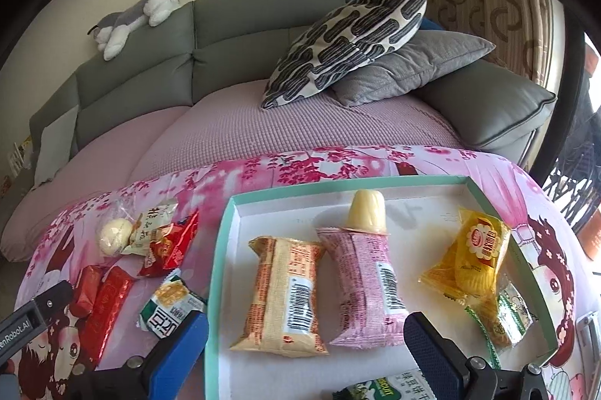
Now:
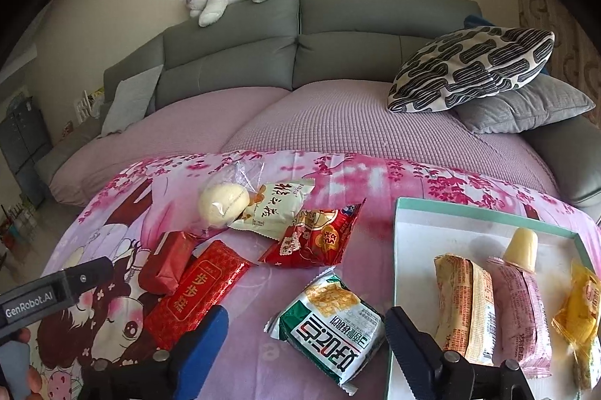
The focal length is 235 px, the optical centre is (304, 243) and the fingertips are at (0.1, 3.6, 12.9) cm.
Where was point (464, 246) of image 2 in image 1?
[307, 223]
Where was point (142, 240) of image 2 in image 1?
[71, 279]
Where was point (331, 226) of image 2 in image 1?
[165, 238]
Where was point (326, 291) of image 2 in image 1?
[169, 288]
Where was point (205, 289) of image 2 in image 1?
[109, 305]
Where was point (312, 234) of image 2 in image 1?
[156, 247]
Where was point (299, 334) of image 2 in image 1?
[151, 324]
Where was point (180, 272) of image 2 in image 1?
[93, 296]
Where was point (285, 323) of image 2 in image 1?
[144, 318]
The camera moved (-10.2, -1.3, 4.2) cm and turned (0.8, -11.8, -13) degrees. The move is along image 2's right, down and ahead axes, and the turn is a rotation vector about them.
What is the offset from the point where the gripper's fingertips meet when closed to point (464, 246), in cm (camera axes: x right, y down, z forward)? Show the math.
Match in image 1: (307, 223)
Lens distortion: too large to triangulate
Estimated depth ≈ 19.3 cm
Right of the camera ≈ 15.8 cm
Down from the camera ≈ 0.3 cm
From the fingertips = (right, down, depth) − fingertips = (15.8, 0.3, 19.3) − (0.1, 3.6, 12.9) = (15.7, -3.3, 6.4) cm
Would closing now pinch that exact spot? no
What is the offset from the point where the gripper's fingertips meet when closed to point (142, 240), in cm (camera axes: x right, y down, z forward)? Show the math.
Match in image 1: (71, 279)
Lens distortion: too large to triangulate
Estimated depth ≈ 24.1 cm
Right of the camera ≈ -20.0 cm
Down from the camera ≈ -0.3 cm
From the fingertips = (right, down, depth) − fingertips = (-20.0, -0.3, 24.1) − (0.1, 3.6, 12.9) = (-20.1, -3.9, 11.2) cm
Would closing now pinch that exact spot? no
